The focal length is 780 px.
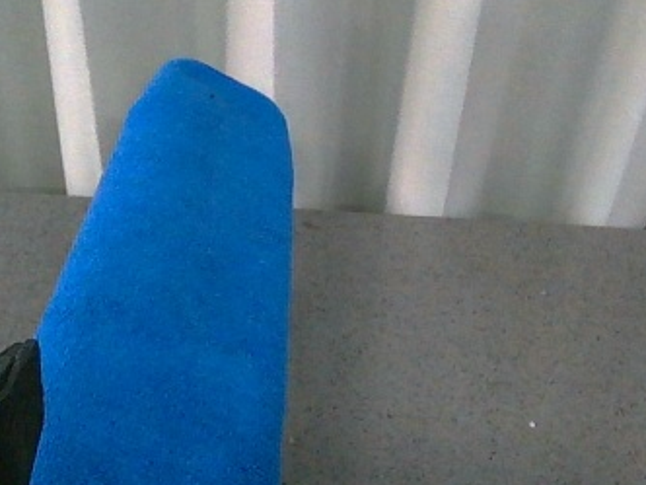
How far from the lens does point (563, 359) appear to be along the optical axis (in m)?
0.55

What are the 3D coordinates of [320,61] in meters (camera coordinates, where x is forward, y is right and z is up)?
(0.620, -0.003, 0.145)

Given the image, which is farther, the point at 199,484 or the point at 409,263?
the point at 409,263

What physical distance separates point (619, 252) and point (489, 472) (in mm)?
287

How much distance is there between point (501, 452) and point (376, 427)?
7.4 cm

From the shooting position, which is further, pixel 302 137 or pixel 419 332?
pixel 302 137

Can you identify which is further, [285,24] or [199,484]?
[285,24]

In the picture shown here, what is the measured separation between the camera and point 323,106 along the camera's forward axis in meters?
0.65

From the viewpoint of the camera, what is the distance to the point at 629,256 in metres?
0.66

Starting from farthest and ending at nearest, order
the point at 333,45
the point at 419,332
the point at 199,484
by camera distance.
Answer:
the point at 333,45 > the point at 419,332 > the point at 199,484

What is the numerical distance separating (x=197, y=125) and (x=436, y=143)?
10.11 inches

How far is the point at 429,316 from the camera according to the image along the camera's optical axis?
57.2cm

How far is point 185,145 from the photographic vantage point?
0.43 metres

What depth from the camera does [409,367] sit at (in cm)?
52.7

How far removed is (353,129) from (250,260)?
12.58 inches

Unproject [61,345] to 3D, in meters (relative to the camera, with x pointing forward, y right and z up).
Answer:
(0.304, -0.104, -0.041)

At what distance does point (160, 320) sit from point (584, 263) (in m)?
0.43

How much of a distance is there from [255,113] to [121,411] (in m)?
0.26

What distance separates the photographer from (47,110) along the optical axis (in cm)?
66.0

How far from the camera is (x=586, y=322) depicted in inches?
22.97

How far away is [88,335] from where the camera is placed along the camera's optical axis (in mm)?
310

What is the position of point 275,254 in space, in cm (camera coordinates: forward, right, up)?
(40.7, -2.5, -0.6)

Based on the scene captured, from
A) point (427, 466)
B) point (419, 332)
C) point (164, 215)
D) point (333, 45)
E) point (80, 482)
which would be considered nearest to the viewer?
point (80, 482)
